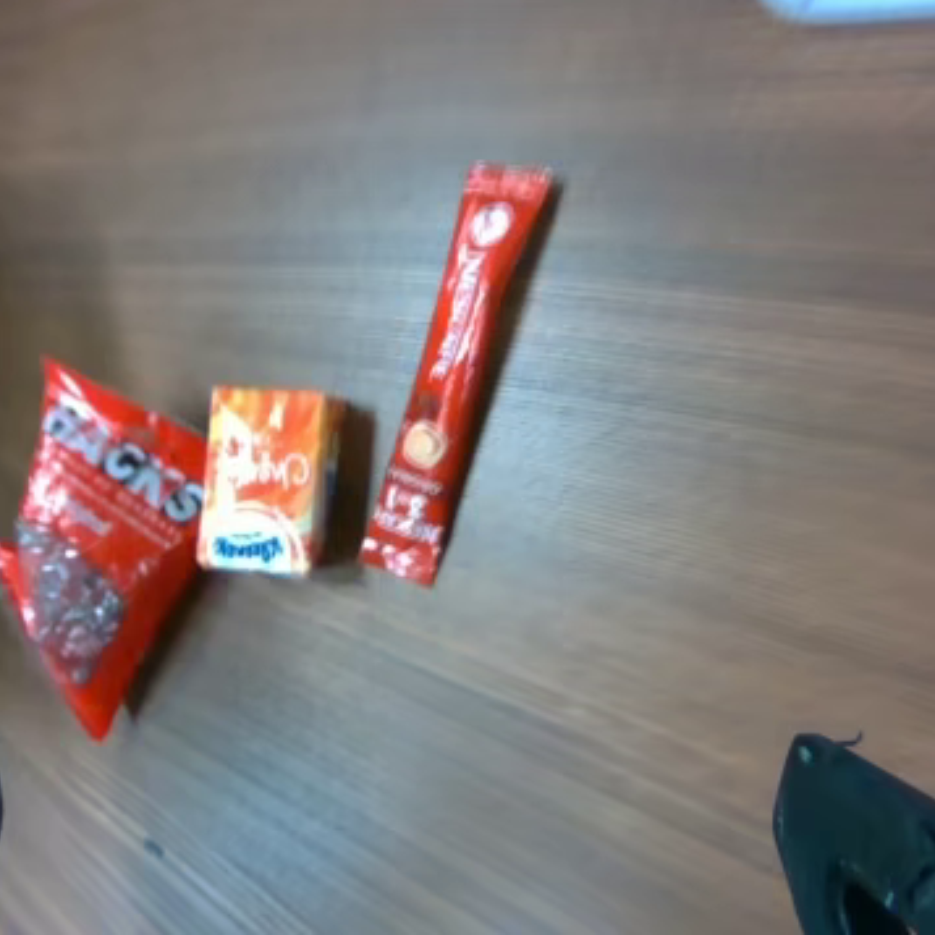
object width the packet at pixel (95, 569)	83 mm
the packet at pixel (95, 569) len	134 mm
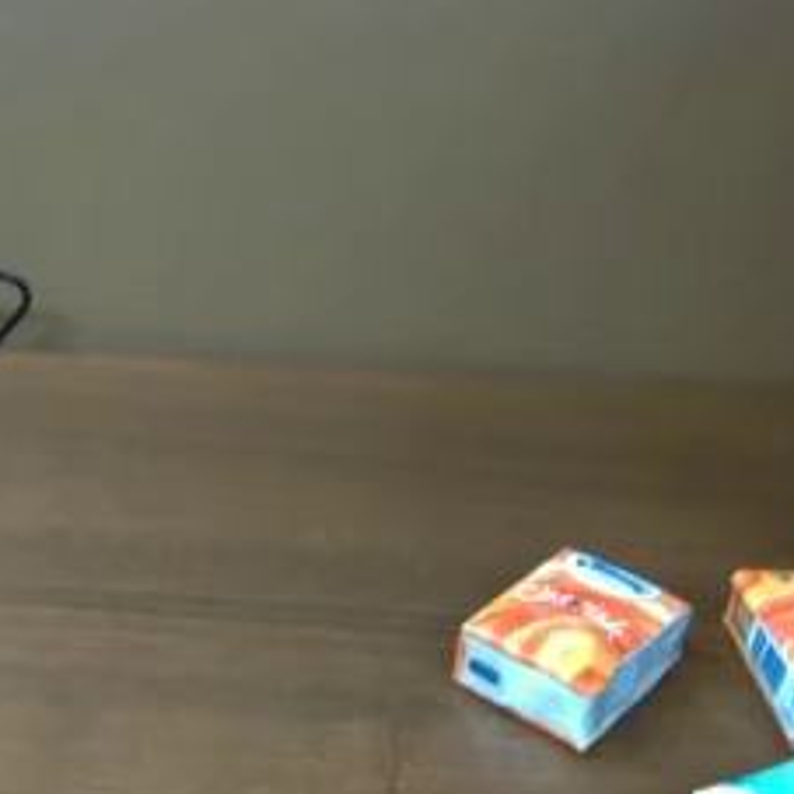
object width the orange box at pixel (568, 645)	58 mm
